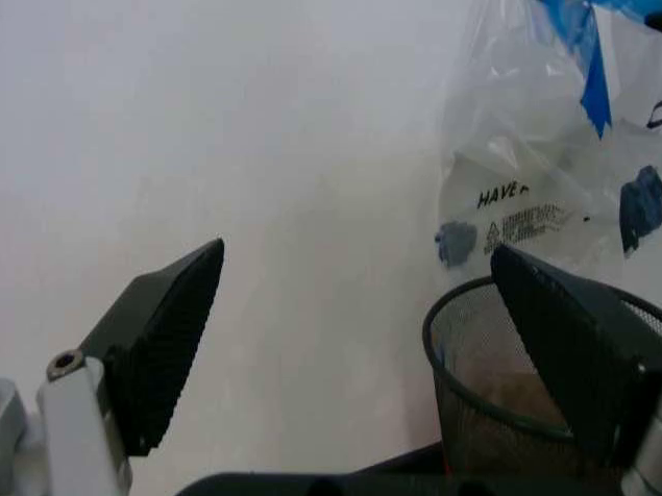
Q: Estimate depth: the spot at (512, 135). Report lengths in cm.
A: 44.6 centimetres
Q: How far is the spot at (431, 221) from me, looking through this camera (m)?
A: 0.453 metres
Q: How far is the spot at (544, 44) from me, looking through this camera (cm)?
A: 42.4 centimetres
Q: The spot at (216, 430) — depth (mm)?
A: 460 millimetres
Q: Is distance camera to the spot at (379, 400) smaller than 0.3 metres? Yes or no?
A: No
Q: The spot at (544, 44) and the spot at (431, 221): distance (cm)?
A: 21.5 centimetres
